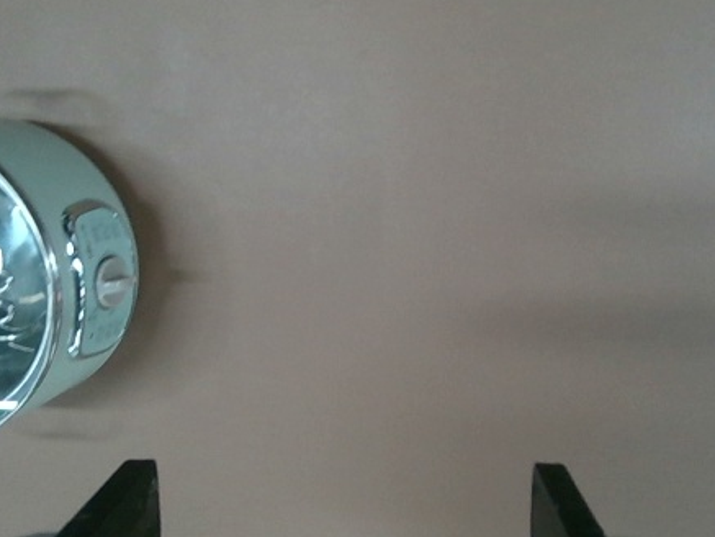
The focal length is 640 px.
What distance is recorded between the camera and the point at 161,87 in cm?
54.6

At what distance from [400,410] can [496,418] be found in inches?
3.38

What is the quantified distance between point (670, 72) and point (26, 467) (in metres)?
0.684

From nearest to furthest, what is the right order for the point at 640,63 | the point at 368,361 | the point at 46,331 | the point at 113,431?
1. the point at 46,331
2. the point at 640,63
3. the point at 368,361
4. the point at 113,431

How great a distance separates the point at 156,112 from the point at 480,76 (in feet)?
0.910

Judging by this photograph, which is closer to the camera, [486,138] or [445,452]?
[486,138]

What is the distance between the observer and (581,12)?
492mm

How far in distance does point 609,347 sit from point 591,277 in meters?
0.064

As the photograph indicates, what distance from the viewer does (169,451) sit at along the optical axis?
60.8cm

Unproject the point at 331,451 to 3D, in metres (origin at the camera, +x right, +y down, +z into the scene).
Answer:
(-0.024, 0.167, 0.586)

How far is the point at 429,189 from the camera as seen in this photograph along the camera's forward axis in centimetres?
53.2

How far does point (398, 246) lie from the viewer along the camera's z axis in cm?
54.4

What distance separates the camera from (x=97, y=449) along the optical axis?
0.617 metres

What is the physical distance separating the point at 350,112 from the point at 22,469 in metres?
0.469

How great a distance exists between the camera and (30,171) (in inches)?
18.26

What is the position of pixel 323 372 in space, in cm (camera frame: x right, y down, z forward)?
(-3.0, 9.3, 57.4)

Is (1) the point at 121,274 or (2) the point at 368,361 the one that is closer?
(1) the point at 121,274

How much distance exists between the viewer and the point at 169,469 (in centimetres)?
61.1

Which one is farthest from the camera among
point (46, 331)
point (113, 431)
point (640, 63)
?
point (113, 431)

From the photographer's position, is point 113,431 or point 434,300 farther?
point 113,431

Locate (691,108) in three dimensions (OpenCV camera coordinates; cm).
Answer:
(26.8, -12.8, 49.4)

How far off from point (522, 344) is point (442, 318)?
7.3 centimetres

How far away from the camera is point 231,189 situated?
1.819 feet
